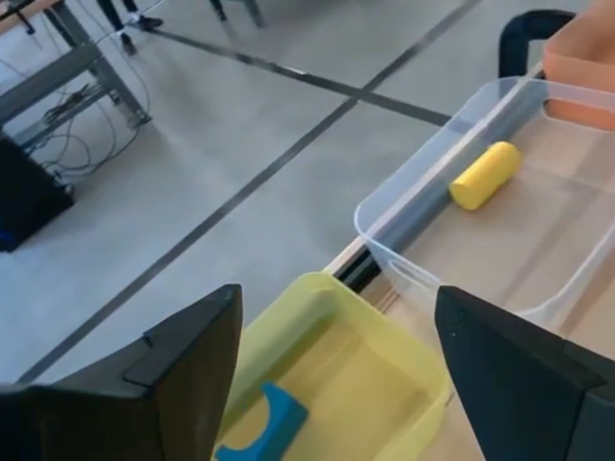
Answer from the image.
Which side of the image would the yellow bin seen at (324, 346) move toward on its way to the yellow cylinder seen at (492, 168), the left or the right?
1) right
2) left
1
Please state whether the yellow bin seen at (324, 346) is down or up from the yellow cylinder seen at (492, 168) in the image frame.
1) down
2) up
1
